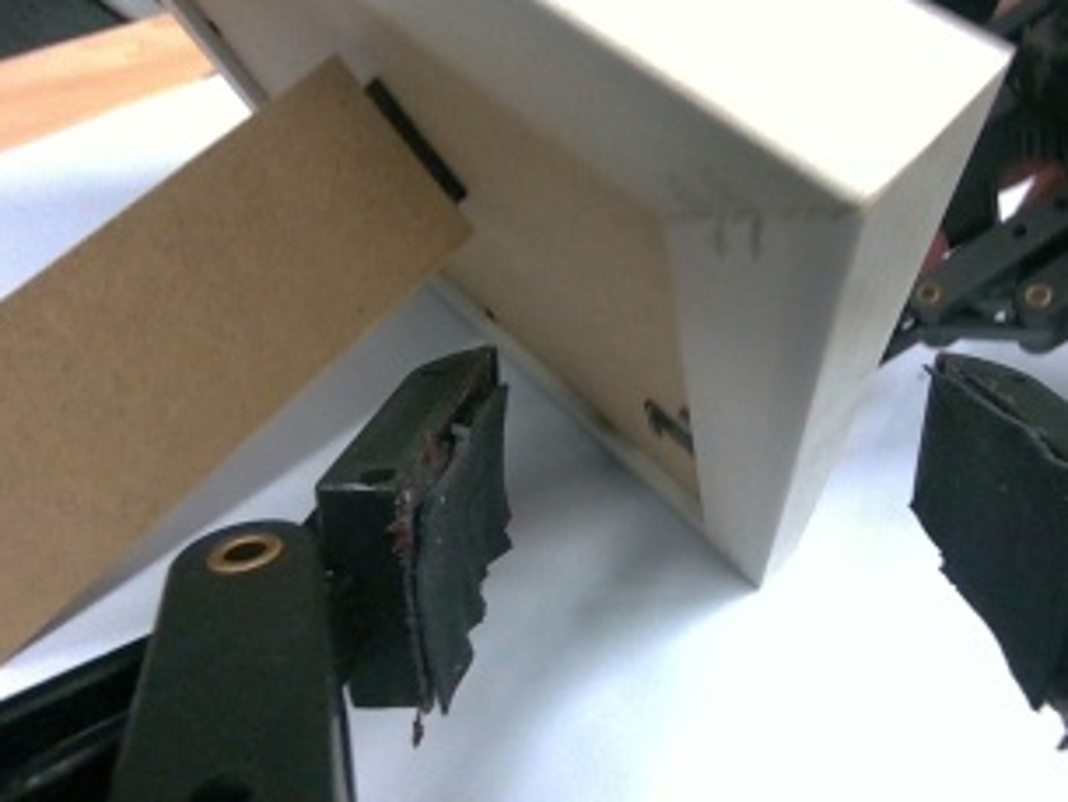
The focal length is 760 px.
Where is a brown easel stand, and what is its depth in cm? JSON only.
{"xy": [148, 436], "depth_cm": 16.1}
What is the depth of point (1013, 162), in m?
0.183
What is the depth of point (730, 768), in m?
0.201
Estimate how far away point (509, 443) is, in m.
0.254
